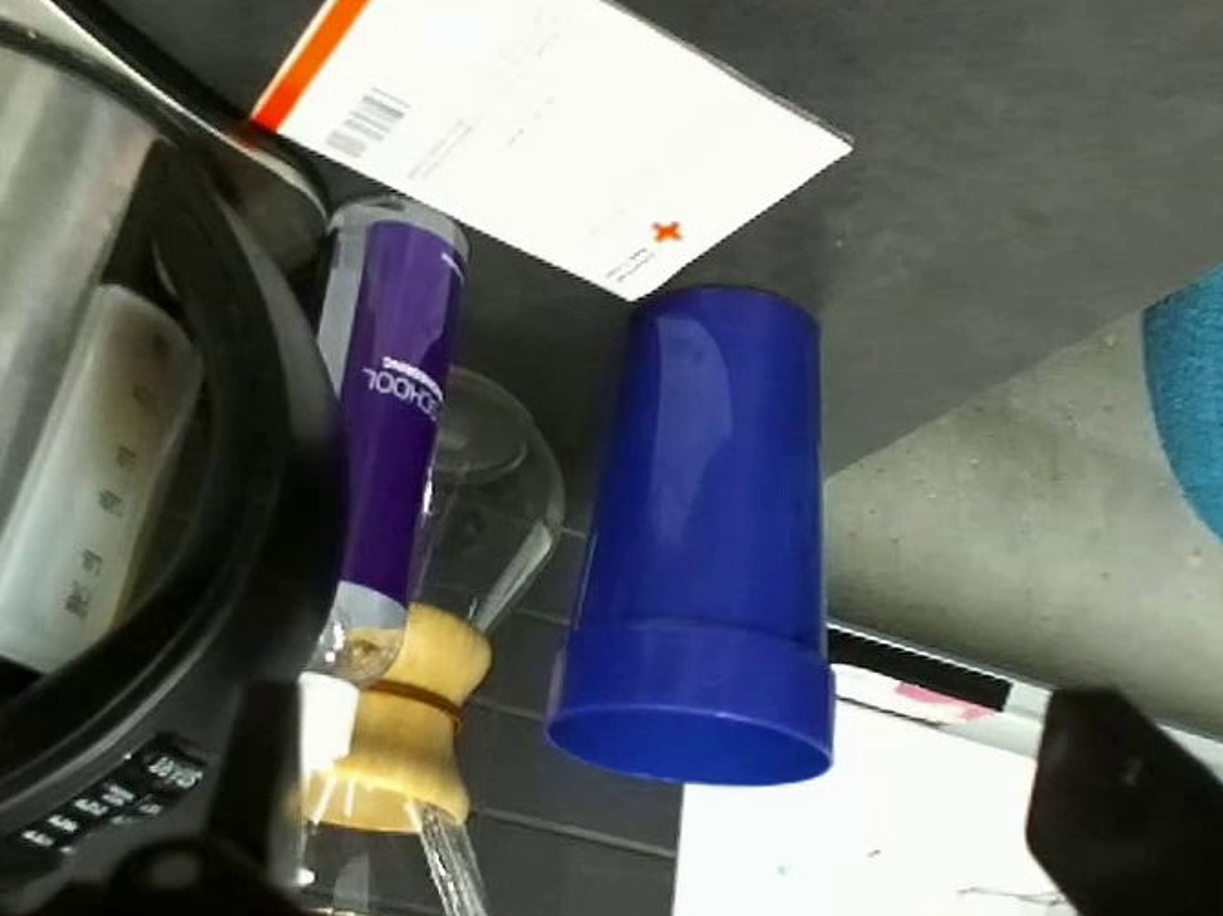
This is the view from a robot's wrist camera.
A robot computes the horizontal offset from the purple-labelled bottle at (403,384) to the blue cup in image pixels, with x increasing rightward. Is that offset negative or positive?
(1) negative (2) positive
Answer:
2
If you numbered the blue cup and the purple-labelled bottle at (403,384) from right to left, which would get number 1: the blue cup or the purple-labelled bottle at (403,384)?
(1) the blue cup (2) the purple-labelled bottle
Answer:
1
